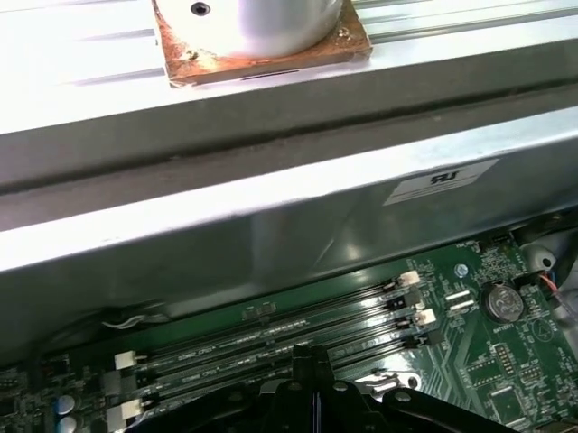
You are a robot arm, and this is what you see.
Q: Compute the depth difference, the spot at pixel [387, 312] minus the spot at pixel [443, 186].
Options: 0.15 meters | 0.27 meters | 0.05 meters | 0.09 meters
A: 0.09 meters
Q: Compute the depth difference, the spot at pixel [452, 382] minus the spot at pixel [415, 122].
Options: 0.13 meters | 0.25 meters
A: 0.13 meters
Q: Compute the depth difference, the spot at pixel [441, 44] minus the spot at pixel [425, 346].
Options: 0.10 meters | 0.06 meters | 0.04 meters | 0.03 meters
A: 0.10 meters
